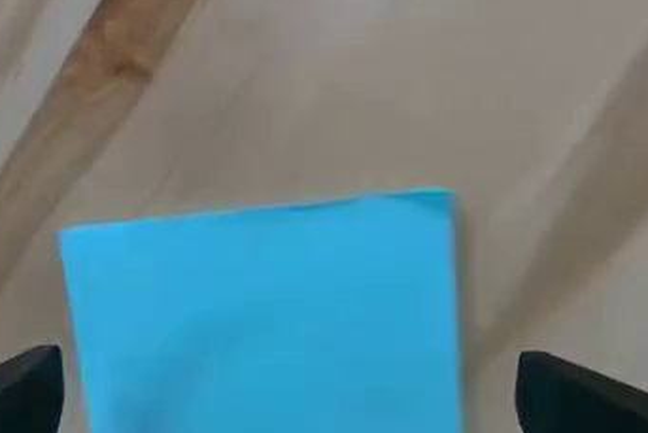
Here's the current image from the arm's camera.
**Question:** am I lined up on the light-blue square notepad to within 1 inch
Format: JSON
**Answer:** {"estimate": true}

